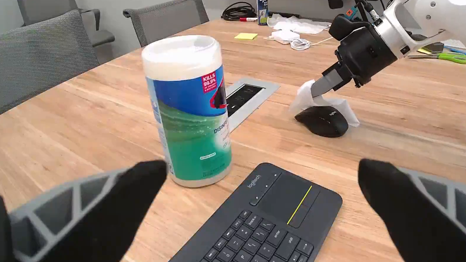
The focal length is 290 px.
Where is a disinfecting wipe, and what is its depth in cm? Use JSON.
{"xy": [184, 64], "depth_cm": 34.6}
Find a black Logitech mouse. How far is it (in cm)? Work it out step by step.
Location: (325, 121)
Edge pixels: (308, 108), (341, 135)
Size in pixels = √((341 - 308)² + (135 - 108)²) = 43 px
Physical size ≈ 8.1 cm
Distance = focal length · physical size / size in pixels = 290 · 8.1 / 43 = 54.6 cm
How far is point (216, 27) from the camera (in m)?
1.321
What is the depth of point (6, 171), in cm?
45.8
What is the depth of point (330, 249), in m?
0.336
